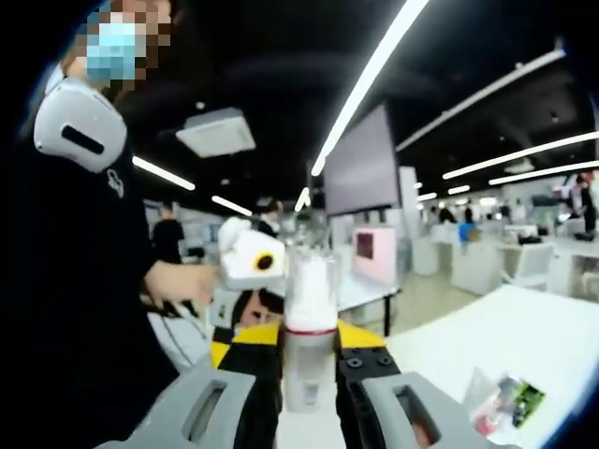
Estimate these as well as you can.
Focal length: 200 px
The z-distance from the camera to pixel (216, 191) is 5.11 m.
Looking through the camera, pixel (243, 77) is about 1.61 m away.
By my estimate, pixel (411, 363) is 0.41 m from the camera.
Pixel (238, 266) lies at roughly 0.21 m from the camera.
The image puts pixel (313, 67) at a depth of 1.63 m.
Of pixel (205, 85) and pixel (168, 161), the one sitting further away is pixel (168, 161).
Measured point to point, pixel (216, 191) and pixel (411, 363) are 5.78 m apart.
